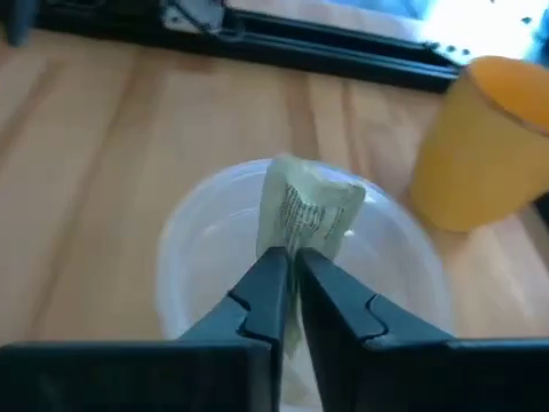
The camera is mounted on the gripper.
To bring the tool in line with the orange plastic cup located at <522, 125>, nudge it right.
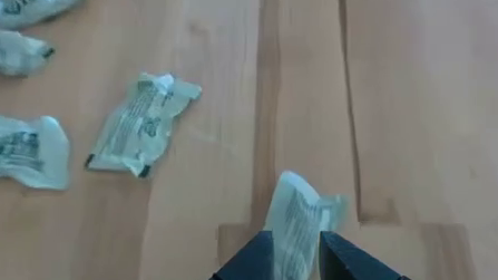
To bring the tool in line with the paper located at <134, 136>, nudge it left.
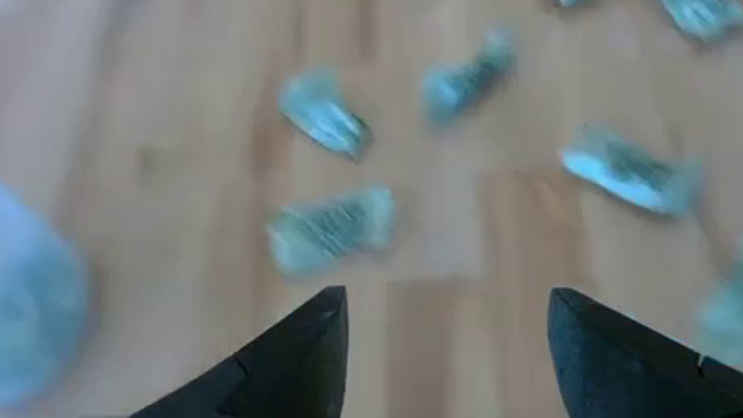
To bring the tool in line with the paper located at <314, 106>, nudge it left.
